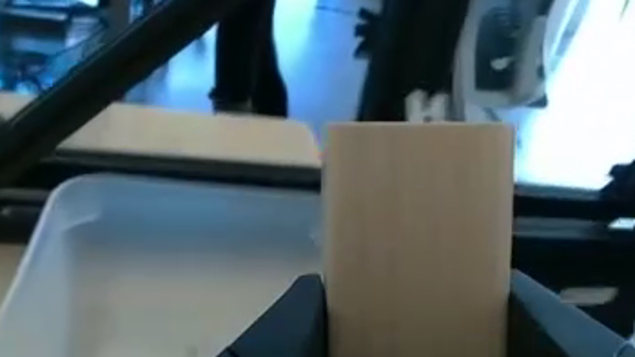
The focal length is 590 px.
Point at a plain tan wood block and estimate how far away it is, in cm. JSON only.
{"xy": [418, 178], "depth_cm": 9.0}
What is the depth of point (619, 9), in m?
3.623
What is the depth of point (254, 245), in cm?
27.4
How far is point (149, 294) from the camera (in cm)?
27.4
